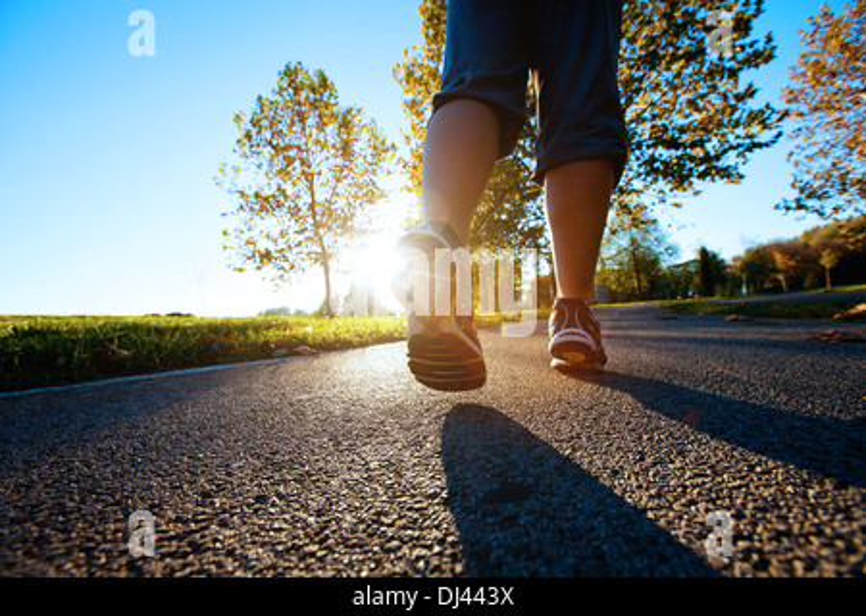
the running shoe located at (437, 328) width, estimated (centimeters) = 8
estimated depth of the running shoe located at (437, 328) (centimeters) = 58
